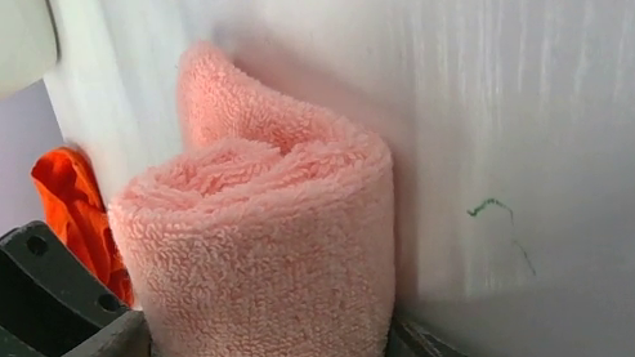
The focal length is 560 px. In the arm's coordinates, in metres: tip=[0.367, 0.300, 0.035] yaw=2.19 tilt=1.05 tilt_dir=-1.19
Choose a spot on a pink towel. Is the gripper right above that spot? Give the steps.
Pink towel: pixel (251, 226)
Spot straight below the gripper: (264, 319)
Offset right in the image: about 0.011 m (as if seen from straight overhead; perspective puts the point's pixel left of the landing spot)
Offset up in the image: about 0.041 m
Image right, in the arm's axes = (cos(yaw), sin(yaw)) = (cos(2.19), sin(2.19)) = (-0.580, 0.814)
Image up, in the arm's axes = (-sin(yaw), cos(yaw)) = (-0.814, -0.580)
Move = offset right * image right + offset up * image up = 0.011 * (-0.580, 0.814) + 0.041 * (-0.814, -0.580) = (-0.040, -0.015) m
Goal = tip + move = (0.367, 0.300) + (-0.040, -0.015) = (0.327, 0.285) m
Distance to move = sqrt((-0.040)^2 + (-0.015)^2) = 0.043 m
Lined up (within 0.02 m)? 0.043 >= 0.02, so no
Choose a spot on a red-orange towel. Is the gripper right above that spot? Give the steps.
Red-orange towel: pixel (85, 219)
Spot straight below the gripper: (264, 319)
Offset right in the image: about -0.385 m
Offset up in the image: about -0.207 m (as if seen from straight overhead; perspective puts the point's pixel above the landing spot)
Image right, in the arm's axes = (cos(yaw), sin(yaw)) = (cos(2.19), sin(2.19)) = (-0.580, 0.814)
Image up, in the arm's axes = (-sin(yaw), cos(yaw)) = (-0.814, -0.580)
Move = offset right * image right + offset up * image up = -0.385 * (-0.580, 0.814) + (-0.207) * (-0.814, -0.580) = (0.392, -0.193) m
Goal = tip + move = (0.367, 0.300) + (0.392, -0.193) = (0.759, 0.107) m
Distance to move = sqrt(0.392^2 + (-0.193)^2) = 0.437 m
Lined up (within 0.02 m)? 0.437 >= 0.02, so no
